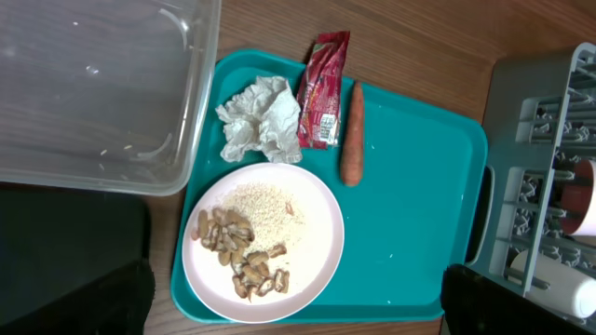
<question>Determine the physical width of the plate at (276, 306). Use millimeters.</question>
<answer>around 186mm</answer>
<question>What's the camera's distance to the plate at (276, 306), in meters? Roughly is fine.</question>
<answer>around 0.36m</answer>
